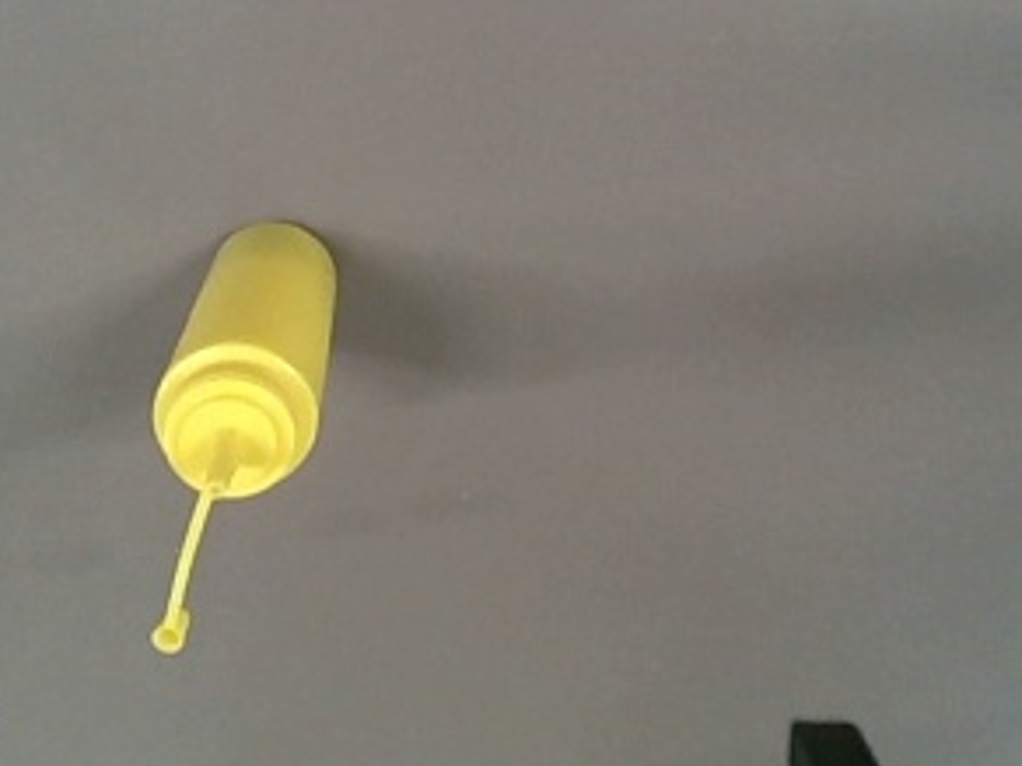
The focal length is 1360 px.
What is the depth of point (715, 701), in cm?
60.2
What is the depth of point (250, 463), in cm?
38.5
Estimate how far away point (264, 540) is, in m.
0.565
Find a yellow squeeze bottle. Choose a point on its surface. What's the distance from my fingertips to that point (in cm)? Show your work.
Where the fingertips would meet: pixel (402, 750), depth ≈ 16.4 cm
Yellow squeeze bottle: pixel (246, 383), depth ≈ 38.0 cm
Forward = object depth − fingertip depth = 38.0 − 16.4 = 21.6 cm
Right of the fingertips ≈ -5.8 cm
Down from the fingertips ≈ -2.5 cm
Distance = √(forward² + right² + down²) = √(21.6² + (-5.8)² + (-2.5)²) = 22.5 cm
